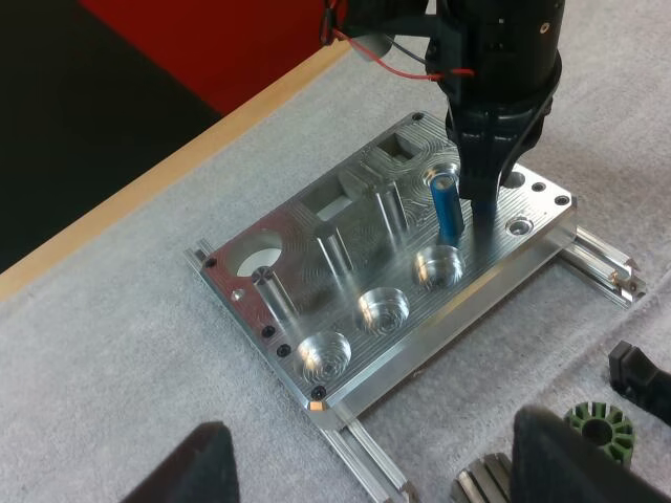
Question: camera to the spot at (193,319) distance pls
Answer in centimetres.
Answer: 54.0

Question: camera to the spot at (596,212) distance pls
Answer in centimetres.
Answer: 50.4

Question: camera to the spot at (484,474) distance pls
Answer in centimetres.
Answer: 36.5

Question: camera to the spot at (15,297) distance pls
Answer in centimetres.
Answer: 61.7

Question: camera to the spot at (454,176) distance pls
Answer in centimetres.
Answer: 49.0

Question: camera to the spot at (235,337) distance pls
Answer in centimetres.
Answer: 51.6

